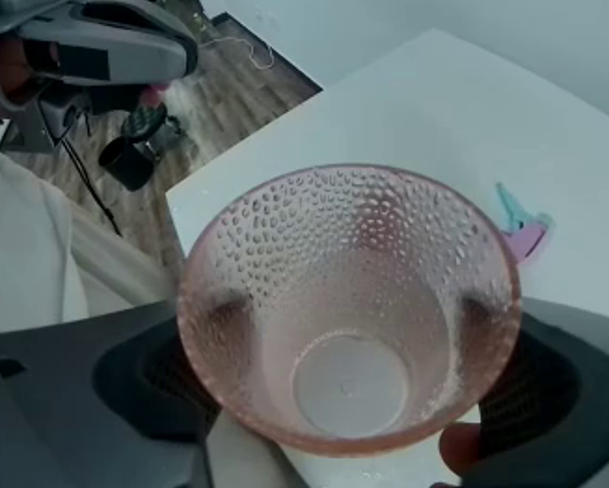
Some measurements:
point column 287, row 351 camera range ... 11.5 centimeters
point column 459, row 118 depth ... 33.3 centimeters
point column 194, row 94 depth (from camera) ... 195.7 centimeters
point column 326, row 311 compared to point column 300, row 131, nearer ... point column 326, row 311
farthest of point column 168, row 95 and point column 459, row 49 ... point column 168, row 95
